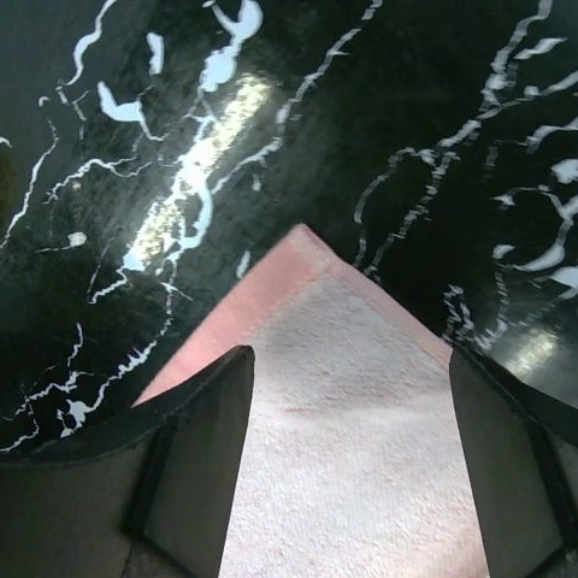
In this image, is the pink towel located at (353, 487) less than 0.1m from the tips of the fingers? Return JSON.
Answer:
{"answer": true}
